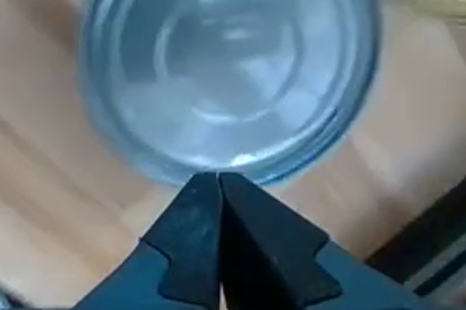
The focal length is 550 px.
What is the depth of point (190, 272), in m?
0.066
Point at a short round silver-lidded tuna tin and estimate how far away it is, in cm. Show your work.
Position in the image: (232, 31)
Edges: (81, 39), (377, 39)
Apparent size = 377 − 81 = 296 px
Real size ≈ 10.0 cm
Depth = focal length × real size ÷ apparent size = 550 × 10.0 ÷ 296 = 18.6 cm
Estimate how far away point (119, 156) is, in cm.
19.4
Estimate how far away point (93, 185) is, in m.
0.197
